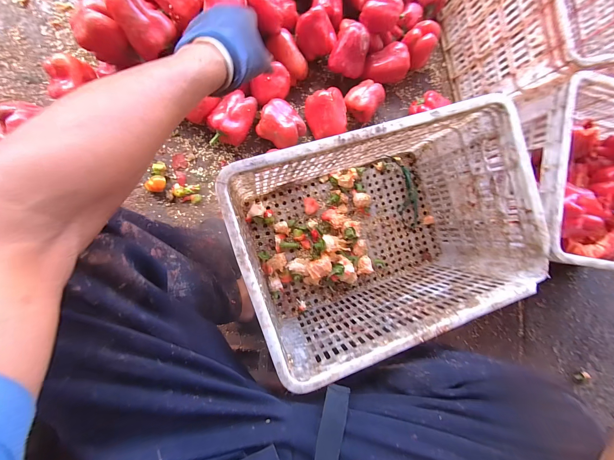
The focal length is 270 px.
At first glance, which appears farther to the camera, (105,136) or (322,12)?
(322,12)

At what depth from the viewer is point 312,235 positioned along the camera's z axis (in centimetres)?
65.6

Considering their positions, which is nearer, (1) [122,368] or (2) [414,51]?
(1) [122,368]

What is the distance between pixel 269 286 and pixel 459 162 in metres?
0.514

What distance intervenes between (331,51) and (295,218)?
0.395 meters

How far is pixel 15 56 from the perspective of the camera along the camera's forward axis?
0.590 m

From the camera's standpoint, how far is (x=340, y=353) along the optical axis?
0.447m

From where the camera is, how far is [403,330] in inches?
17.87

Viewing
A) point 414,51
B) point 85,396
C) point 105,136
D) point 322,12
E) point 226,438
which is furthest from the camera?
point 414,51

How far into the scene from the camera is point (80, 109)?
0.576 feet

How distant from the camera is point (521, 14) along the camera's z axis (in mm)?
532

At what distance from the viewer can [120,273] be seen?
0.860 ft

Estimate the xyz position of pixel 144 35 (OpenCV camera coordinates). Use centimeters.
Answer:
(-29.4, -35.1, 48.1)

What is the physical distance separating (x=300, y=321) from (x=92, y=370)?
422mm

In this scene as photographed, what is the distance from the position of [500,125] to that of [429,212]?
25.0 centimetres

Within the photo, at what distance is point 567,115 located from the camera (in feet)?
1.529

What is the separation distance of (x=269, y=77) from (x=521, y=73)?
1.734 feet

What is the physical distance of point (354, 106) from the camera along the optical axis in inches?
24.84

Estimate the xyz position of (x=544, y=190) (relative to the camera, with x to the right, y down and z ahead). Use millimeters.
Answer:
(443, -73, 495)

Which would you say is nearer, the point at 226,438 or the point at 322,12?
the point at 226,438

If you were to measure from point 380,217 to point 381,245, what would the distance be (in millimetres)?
77

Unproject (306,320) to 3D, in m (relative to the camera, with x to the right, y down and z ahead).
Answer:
(-0.002, 0.212, 0.624)

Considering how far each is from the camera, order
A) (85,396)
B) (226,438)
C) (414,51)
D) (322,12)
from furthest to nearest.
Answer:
(414,51)
(322,12)
(226,438)
(85,396)
